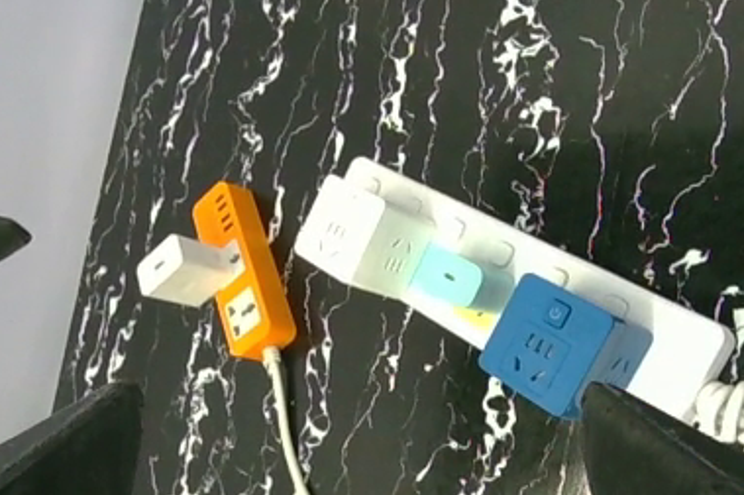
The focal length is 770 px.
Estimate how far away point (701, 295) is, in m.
0.441
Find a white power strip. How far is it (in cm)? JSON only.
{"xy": [693, 344], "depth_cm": 41.1}
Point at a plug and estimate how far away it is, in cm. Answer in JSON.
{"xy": [552, 344], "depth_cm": 39.7}
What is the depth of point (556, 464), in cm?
47.7
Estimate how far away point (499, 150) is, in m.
0.543
